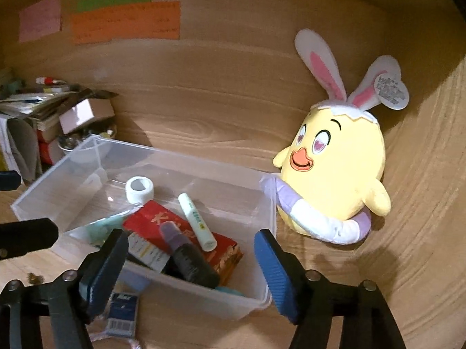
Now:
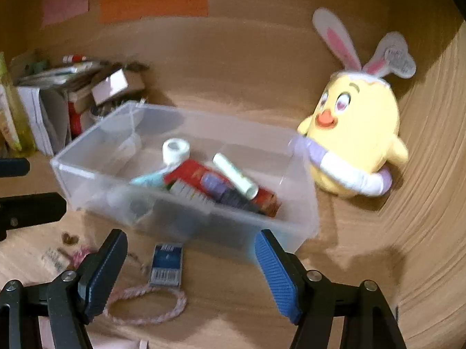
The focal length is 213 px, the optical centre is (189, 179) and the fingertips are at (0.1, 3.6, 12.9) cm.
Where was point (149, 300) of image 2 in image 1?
[106, 345]
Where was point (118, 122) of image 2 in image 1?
[84, 155]
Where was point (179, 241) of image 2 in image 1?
[136, 289]
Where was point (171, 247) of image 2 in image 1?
[127, 296]
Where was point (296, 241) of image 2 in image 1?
[243, 311]
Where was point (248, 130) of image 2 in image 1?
[214, 170]
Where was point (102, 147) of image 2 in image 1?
[69, 179]
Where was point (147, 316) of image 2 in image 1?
out of view
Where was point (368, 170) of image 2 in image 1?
[343, 218]
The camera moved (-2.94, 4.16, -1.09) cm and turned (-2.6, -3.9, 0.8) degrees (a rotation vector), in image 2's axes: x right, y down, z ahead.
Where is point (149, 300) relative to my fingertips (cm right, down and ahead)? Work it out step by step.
Same point in image 1: (106, 345)
Lens distortion: too large to triangulate
Depth by eye ≈ 16.5 cm
Right of the camera ≈ -3.6 cm
Down from the camera ≈ 10.7 cm
From the fingertips = (right, down, depth) − fingertips = (-3.6, 10.7, 16.5) − (0.1, 3.6, 12.9) = (-3.7, 7.1, 3.6) cm
Between the fingers? no
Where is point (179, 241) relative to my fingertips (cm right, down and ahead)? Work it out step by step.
Same point in image 1: (136, 289)
Lens distortion: too large to triangulate
Depth by eye ≈ 20.7 cm
Right of the camera ≈ -1.0 cm
Down from the camera ≈ 6.2 cm
From the fingertips = (right, down, depth) − fingertips = (-1.0, 6.2, 20.7) − (0.1, 3.6, 12.9) = (-1.1, 2.6, 7.8) cm
Between the fingers? no
